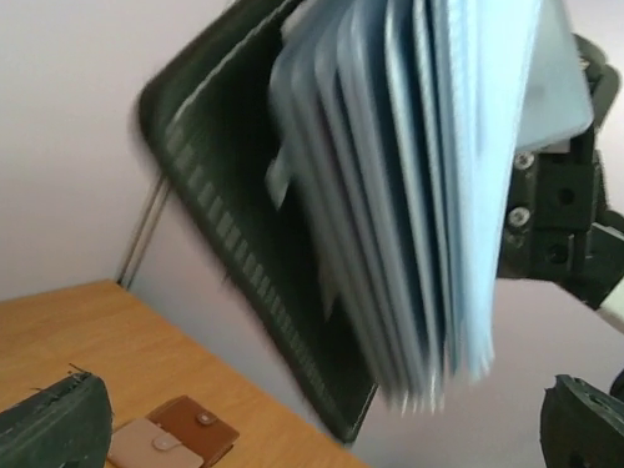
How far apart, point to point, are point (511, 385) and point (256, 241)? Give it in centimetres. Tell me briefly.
Taking depth into account, point (511, 385) and point (256, 241) are 80.0 cm apart.

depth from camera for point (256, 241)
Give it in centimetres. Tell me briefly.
The distance between the lens and point (256, 241) is 7.4 cm.

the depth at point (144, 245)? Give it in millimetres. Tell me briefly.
In camera coordinates, point (144, 245) has a depth of 975 mm.

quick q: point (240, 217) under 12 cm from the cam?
Yes

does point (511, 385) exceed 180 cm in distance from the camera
No

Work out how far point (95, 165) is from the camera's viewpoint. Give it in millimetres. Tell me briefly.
From the lens, point (95, 165) is about 791 mm away.

